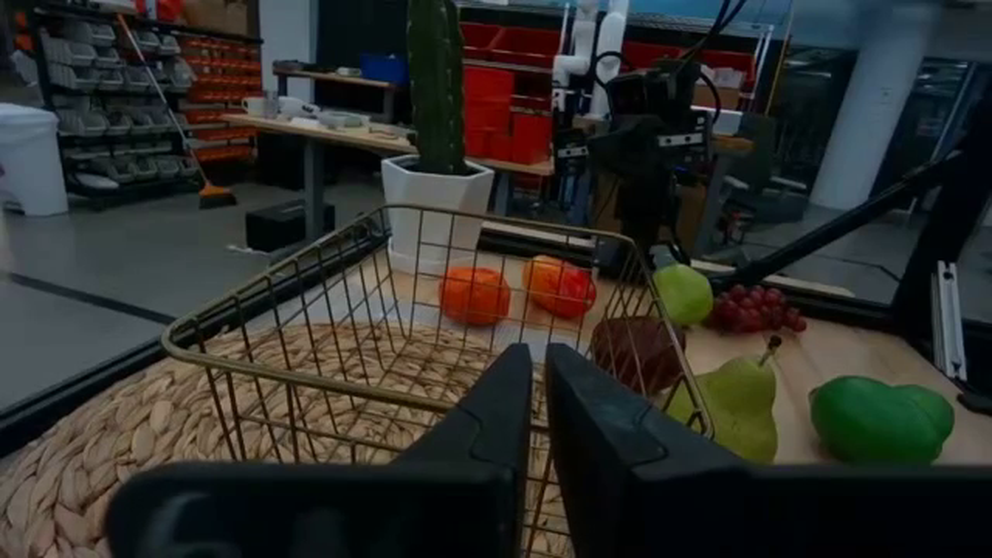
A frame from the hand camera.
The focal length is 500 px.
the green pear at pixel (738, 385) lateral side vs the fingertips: Right
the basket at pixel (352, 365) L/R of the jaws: Left
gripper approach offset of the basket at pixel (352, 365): 27.8 centimetres
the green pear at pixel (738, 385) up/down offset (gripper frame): Down 12.6 centimetres
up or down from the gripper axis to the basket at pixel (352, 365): Down
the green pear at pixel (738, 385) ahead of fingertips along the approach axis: 20.1 centimetres
